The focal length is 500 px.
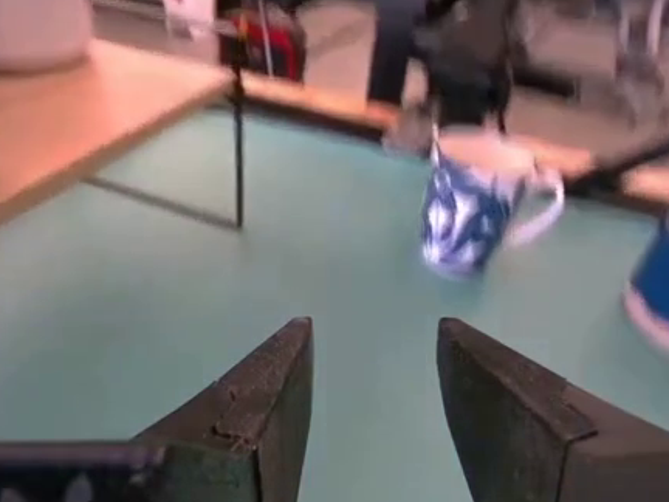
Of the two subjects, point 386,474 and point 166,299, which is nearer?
point 386,474

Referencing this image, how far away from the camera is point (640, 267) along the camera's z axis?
1.406ft

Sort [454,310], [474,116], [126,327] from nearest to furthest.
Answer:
[126,327]
[454,310]
[474,116]

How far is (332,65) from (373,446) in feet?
10.799

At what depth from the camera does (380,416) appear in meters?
0.327

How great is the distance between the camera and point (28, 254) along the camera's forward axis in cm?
41.5

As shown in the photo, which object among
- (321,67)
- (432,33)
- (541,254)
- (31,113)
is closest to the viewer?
(31,113)

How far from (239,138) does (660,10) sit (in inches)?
149.78

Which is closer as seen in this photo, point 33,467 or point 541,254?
point 33,467

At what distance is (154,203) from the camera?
49.2 cm

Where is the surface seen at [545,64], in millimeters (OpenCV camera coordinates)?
(385, -340, 911)

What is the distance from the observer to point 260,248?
453 mm

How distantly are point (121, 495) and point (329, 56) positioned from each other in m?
3.667

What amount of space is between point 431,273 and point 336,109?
1.152ft

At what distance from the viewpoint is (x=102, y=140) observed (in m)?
0.281

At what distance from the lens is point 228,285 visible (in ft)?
1.349

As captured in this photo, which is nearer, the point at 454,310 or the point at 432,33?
the point at 454,310

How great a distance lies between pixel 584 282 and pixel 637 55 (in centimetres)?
366.3

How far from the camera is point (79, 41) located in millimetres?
363

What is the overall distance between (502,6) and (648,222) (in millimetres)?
287

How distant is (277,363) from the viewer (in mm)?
81

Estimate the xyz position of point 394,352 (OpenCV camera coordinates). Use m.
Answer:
(0.044, 0.075, 0.373)

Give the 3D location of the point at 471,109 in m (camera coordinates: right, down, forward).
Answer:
(0.153, -0.159, 0.563)
